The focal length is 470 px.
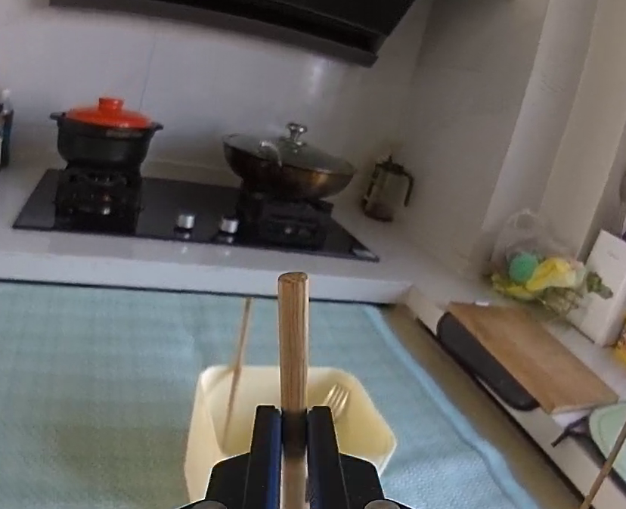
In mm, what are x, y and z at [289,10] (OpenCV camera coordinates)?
(-50, -617, 1062)

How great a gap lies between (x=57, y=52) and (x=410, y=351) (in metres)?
1.083

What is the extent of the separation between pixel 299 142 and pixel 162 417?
0.731m

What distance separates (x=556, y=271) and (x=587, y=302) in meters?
0.153

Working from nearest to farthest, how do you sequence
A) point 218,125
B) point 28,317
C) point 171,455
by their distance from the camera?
point 171,455 → point 28,317 → point 218,125

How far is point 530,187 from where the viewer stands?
1.079 metres

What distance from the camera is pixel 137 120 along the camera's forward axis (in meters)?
0.880

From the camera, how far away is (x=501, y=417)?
680mm

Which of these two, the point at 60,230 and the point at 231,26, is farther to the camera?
the point at 231,26

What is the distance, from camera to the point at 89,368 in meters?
0.525

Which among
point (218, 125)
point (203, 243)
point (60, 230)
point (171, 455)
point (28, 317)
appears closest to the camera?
point (171, 455)

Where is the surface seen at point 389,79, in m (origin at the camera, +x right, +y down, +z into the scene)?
(0.238, -0.543, 1.358)

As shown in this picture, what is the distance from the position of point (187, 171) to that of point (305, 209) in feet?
1.300

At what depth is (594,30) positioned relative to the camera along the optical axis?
3.109 ft

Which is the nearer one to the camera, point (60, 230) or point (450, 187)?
point (60, 230)

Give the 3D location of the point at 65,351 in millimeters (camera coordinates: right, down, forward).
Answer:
(-322, 121, 538)

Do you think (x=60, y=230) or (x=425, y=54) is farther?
(x=425, y=54)

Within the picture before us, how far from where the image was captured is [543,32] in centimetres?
91.2

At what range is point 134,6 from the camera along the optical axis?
3.091 ft

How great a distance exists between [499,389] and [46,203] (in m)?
0.893

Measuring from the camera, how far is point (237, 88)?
1.210m

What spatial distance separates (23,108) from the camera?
99.5 cm

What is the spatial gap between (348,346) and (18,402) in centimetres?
50.5
